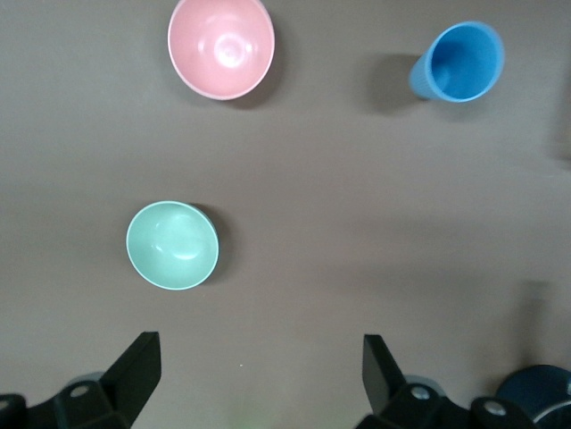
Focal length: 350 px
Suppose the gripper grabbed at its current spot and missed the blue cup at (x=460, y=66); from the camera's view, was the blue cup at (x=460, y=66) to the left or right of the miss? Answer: right
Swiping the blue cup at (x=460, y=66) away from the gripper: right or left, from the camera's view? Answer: right
